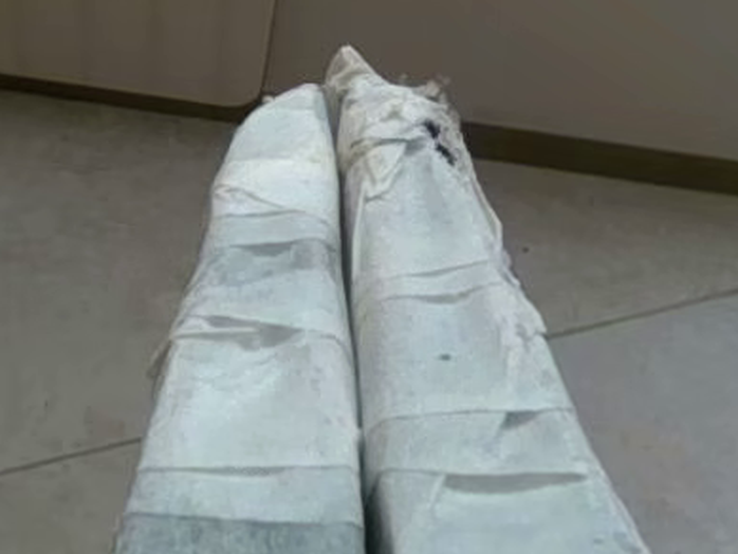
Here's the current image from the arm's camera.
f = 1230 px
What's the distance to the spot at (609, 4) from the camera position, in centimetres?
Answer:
77.5 centimetres
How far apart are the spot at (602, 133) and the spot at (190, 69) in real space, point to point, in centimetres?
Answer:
29.6 centimetres
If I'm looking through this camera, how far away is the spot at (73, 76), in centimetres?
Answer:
84.2 centimetres
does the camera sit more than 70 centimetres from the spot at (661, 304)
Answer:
Yes
